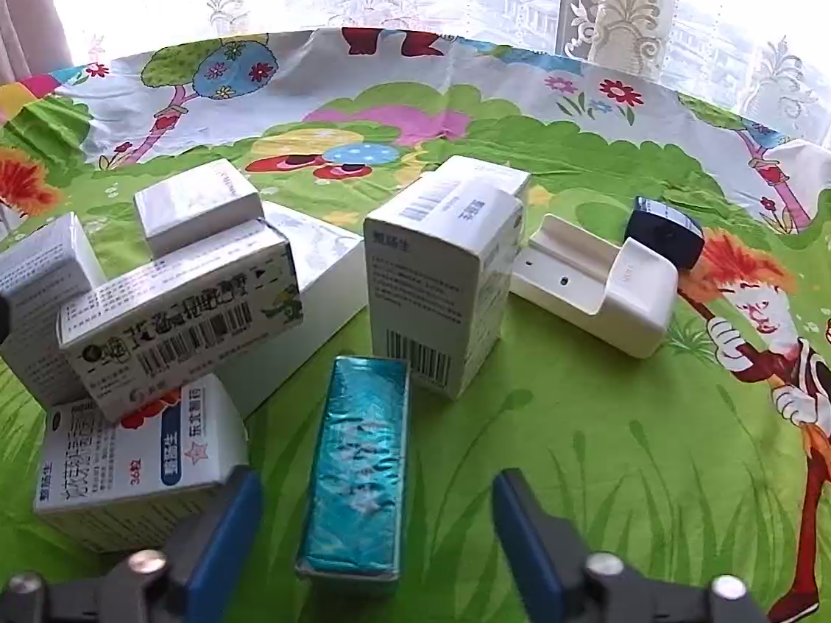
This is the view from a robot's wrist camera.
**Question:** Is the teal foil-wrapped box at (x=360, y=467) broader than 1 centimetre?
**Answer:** Yes.

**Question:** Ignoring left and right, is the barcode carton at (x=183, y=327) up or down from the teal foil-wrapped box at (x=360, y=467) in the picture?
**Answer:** Up.

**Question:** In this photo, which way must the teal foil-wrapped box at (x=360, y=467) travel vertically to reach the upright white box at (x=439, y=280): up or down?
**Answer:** Up.

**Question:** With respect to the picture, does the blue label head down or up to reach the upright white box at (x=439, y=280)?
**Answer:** Up.

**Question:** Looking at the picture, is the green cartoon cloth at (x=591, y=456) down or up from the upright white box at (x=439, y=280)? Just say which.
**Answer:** Down.

